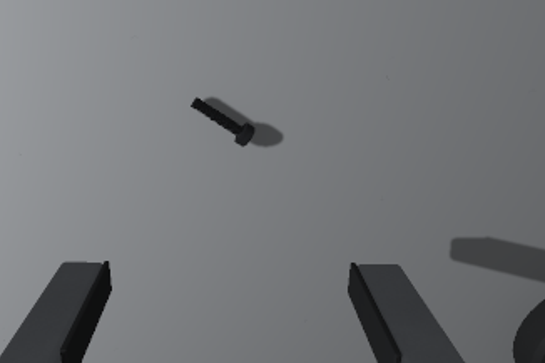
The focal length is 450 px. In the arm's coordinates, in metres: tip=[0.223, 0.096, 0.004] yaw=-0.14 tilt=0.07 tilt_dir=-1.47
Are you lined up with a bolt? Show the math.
Bolt: pixel (226, 122)
Where the gripper would land: (225, 161)
Error right in the image: about 0.001 m
Error up in the image: about 0.023 m
Image right, in the arm's axes = (cos(yaw), sin(yaw)) = (cos(-0.14), sin(-0.14)) = (0.990, -0.140)
Image up, in the arm's axes = (-sin(yaw), cos(yaw)) = (0.140, 0.990)
Move = error right * image right + error up * image up = 0.001 * (0.990, -0.140) + 0.023 * (0.140, 0.990) = (0.004, 0.023) m
New position = tip + move = (0.223, 0.096) + (0.004, 0.023) = (0.227, 0.119) m
Length of the move = sqrt(0.004^2 + 0.023^2) = 0.023 m
Lined up (within 0.02 m)? 0.023 >= 0.02, so no
